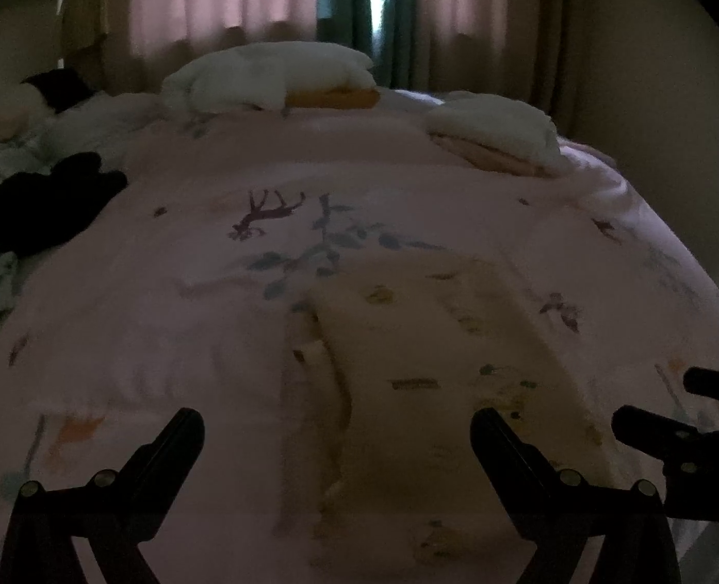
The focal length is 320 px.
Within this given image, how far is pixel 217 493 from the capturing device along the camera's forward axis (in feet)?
0.463

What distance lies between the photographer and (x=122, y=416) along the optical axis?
0.549 feet

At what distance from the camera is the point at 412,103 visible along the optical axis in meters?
0.863

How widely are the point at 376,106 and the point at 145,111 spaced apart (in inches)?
26.35

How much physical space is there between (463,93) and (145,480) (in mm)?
830

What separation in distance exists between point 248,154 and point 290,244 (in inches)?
13.15

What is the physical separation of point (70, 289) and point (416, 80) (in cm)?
137.5

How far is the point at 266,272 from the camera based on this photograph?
0.301m

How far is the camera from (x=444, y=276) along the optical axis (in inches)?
10.32

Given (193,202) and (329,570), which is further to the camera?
(193,202)

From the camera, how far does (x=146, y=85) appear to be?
0.965 metres

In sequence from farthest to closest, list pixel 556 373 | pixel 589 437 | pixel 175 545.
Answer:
1. pixel 556 373
2. pixel 589 437
3. pixel 175 545

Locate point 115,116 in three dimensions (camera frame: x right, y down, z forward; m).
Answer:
(-0.671, -0.523, 0.599)

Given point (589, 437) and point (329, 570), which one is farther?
point (589, 437)

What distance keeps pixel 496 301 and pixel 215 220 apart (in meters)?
0.343

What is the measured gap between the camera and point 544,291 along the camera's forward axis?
0.968 feet

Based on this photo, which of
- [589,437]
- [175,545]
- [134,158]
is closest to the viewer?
[175,545]

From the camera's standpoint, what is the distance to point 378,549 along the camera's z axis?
11.5 centimetres

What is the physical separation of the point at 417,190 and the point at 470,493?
0.418 meters

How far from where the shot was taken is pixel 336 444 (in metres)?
0.170

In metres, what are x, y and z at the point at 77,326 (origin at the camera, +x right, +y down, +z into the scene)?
(-0.280, 0.028, 0.222)

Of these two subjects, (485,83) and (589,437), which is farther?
(485,83)

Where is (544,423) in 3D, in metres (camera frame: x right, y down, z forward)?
(0.110, 0.074, 0.152)
